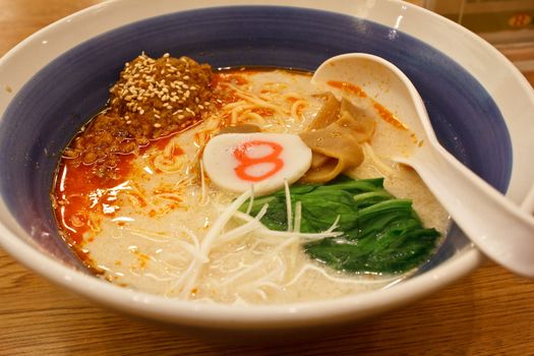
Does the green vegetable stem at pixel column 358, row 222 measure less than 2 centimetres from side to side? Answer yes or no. no
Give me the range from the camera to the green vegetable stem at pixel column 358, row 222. Somewhere near 11.7 inches.
